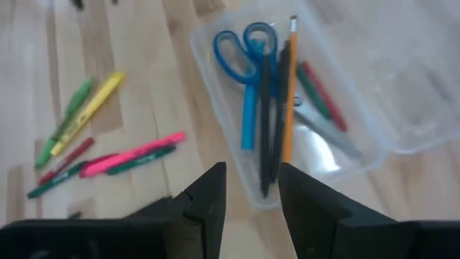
Query: The orange pencil located at (x=289, y=94) sideways from the fingers: how far (centimetres)? Return JSON. Count left as positive.
Result: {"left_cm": -4.9}
Query: Moving forward 9cm along where it's aimed, does the hand stay short of the orange pencil located at (x=289, y=94)? Return JSON.
Result: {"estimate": true}
Query: What is the vertical displacement of the orange pencil located at (x=289, y=94) from the gripper axis in the end effector's frame (centimetres)? Return JSON. Positive means down.
Result: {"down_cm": -0.7}
